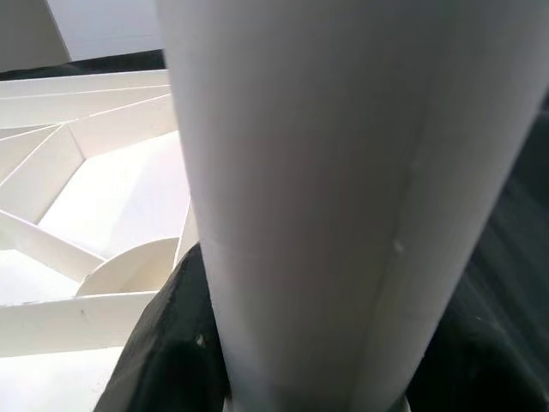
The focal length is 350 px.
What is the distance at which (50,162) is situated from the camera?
9.80 inches

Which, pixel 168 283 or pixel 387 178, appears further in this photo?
pixel 168 283

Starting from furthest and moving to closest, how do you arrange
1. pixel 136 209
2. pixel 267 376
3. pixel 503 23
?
1. pixel 136 209
2. pixel 267 376
3. pixel 503 23

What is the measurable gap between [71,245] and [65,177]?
10.8 centimetres

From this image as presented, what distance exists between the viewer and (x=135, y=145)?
290 mm

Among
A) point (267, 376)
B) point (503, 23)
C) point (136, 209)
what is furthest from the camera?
point (136, 209)

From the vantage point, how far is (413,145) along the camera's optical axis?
0.044 m

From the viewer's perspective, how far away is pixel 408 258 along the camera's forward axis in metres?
0.052

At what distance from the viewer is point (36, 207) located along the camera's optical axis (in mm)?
229

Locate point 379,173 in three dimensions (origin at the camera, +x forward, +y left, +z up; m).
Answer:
(0.046, -0.014, 0.004)

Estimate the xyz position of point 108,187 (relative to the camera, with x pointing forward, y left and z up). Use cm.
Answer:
(24.3, 11.7, 1.0)

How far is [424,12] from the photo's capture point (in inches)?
1.48

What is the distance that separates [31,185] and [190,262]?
0.218m

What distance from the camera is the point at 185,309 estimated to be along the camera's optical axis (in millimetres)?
61

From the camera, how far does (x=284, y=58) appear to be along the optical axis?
41 millimetres

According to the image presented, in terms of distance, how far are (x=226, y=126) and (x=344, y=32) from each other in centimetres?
1.9

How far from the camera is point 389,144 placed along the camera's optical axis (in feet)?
0.144

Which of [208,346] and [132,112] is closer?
[208,346]

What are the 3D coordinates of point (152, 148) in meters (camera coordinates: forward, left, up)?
(0.283, 0.100, 0.044)

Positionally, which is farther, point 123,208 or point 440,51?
point 123,208

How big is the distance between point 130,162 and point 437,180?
26.2 centimetres

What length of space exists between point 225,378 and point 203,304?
0.050 ft

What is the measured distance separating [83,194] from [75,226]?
1.46 inches
